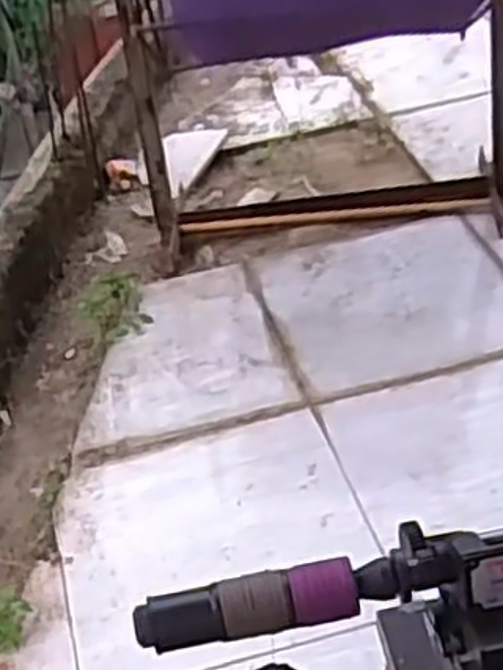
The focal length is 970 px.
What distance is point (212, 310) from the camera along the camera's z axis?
1648mm

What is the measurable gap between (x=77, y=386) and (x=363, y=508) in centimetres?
55.1

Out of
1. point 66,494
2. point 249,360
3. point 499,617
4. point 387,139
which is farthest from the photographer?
point 387,139

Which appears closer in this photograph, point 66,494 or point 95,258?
point 66,494

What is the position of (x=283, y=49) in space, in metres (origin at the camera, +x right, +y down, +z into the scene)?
(0.049, -0.431, 1.571)

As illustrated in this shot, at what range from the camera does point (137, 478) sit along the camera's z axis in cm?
133.8

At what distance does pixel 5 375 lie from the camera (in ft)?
5.182

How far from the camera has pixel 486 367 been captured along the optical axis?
147.8 centimetres

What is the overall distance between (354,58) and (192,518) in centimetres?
143.5

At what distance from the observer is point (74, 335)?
172.8 centimetres

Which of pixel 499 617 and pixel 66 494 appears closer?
pixel 499 617

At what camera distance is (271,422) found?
55.99 inches

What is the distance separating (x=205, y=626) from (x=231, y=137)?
1.723 meters

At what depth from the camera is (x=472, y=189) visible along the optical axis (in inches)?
74.04

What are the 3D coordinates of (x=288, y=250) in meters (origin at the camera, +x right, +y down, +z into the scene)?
(0.065, -0.144, 1.760)

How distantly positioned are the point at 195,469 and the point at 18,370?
0.432m

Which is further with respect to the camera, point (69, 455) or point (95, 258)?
point (95, 258)

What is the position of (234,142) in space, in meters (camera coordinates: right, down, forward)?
(-0.035, -0.393, 2.102)

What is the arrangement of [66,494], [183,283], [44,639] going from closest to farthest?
1. [44,639]
2. [66,494]
3. [183,283]

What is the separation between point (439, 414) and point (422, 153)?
2.530ft

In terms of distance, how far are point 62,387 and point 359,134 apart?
88.8cm

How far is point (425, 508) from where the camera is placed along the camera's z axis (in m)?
1.261

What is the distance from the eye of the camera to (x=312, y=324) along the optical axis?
1.572m
